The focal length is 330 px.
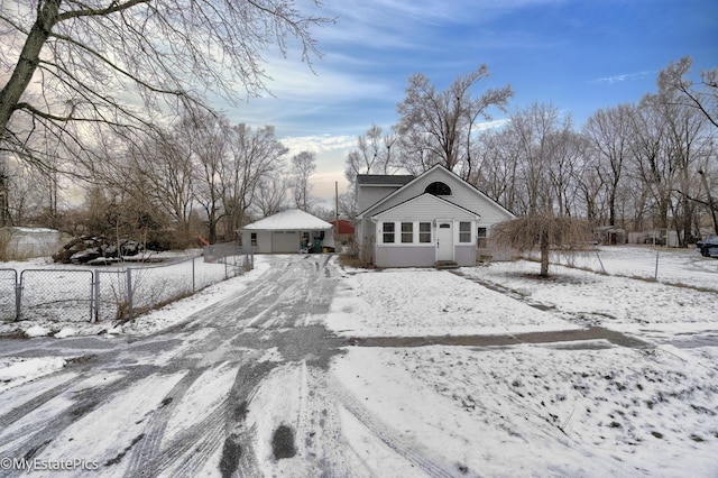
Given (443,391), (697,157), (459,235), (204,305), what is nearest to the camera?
(443,391)

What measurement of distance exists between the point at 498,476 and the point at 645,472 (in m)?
1.24

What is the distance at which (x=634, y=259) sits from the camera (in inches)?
820

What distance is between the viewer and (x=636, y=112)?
35750 millimetres

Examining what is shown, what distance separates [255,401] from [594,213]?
179 ft

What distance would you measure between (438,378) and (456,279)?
8.50 m

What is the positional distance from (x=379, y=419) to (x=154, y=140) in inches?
213

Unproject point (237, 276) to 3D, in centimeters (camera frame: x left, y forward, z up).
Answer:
(507, 1373, -157)

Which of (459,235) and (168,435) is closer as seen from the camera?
(168,435)

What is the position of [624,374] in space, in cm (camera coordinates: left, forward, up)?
(-339, 421, -173)

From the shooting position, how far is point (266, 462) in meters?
2.56

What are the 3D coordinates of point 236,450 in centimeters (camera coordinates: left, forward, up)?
(101, 270, -173)

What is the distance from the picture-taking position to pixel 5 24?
180 inches

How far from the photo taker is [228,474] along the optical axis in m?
2.43

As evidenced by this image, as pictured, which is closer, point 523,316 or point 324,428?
point 324,428

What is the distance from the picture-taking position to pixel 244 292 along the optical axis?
33.8 ft

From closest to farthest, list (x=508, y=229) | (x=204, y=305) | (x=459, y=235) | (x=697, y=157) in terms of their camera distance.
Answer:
(x=204, y=305), (x=508, y=229), (x=459, y=235), (x=697, y=157)

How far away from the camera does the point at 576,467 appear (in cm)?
263

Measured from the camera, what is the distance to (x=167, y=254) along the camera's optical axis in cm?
2608

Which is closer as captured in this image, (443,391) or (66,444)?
(66,444)

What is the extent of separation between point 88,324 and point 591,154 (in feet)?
163

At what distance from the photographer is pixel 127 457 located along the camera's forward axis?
2.61m

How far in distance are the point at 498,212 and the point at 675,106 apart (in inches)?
1028
